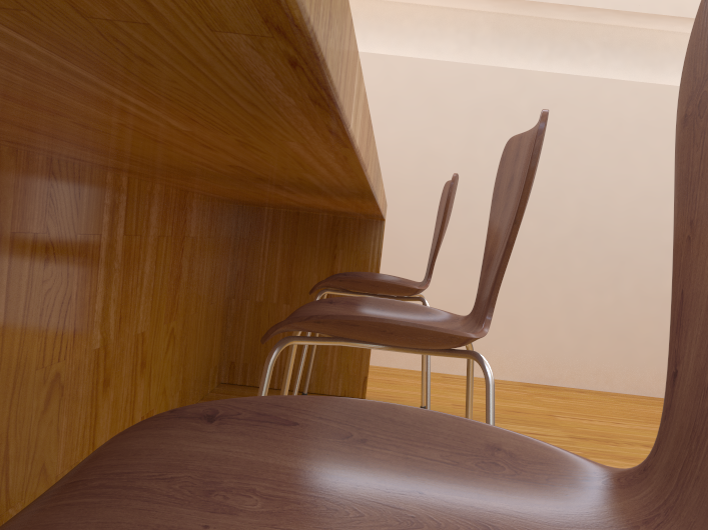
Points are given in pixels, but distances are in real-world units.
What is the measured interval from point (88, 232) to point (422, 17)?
2536 mm

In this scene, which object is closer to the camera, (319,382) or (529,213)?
(319,382)

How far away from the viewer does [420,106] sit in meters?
3.46

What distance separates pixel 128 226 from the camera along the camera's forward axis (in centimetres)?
164

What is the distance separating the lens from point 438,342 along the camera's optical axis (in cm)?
115

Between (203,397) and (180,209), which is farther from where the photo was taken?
(203,397)

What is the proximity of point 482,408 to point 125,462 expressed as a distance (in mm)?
2418

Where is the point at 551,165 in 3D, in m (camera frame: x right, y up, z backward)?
(0.76, 0.39, -3.44)

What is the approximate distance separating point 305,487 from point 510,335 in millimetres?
3087

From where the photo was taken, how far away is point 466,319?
55.0 inches

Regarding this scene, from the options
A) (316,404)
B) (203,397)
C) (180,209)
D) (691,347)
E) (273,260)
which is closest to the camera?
(691,347)

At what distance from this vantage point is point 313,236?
272 cm

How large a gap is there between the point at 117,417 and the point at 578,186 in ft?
7.46

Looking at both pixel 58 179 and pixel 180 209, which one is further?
pixel 180 209

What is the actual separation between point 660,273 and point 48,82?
3.26 meters

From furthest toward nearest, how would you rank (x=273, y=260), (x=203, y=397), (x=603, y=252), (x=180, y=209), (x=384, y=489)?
(x=603, y=252), (x=273, y=260), (x=203, y=397), (x=180, y=209), (x=384, y=489)

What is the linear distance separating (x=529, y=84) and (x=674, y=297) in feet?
10.2

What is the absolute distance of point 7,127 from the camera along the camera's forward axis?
80 centimetres

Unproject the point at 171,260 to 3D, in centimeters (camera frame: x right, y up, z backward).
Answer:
(-40, 1, -198)

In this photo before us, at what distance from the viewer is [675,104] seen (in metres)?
3.42

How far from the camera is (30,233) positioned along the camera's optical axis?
1201mm

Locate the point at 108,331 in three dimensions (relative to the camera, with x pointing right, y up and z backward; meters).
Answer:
(-0.43, -0.12, -1.58)

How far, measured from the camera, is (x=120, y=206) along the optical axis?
158cm
